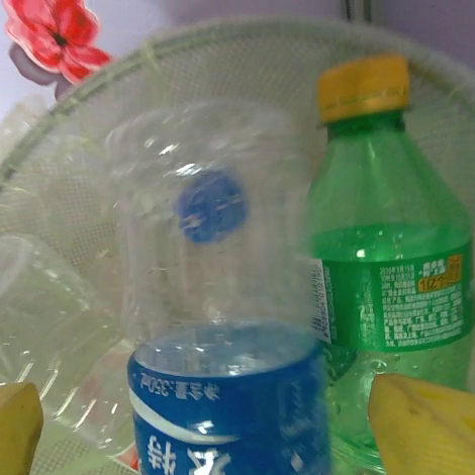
Prompt: Suppose the green bottle at (391, 293) and a cup placed at the exact middle of the image trade positions. Which way does the green bottle at (391, 293) travel, right or left? Format: JSON
Response: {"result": "left"}

Prompt: After giving the photo a quarter turn to the left, is the gripper above or below the green bottle at (391, 293)? Format: JSON
Response: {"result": "below"}

